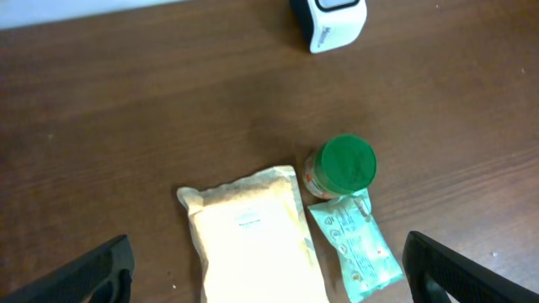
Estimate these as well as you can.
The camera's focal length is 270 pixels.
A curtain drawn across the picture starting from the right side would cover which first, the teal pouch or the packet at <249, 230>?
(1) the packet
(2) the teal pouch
2
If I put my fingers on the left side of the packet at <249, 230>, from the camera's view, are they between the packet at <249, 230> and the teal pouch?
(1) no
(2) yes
1
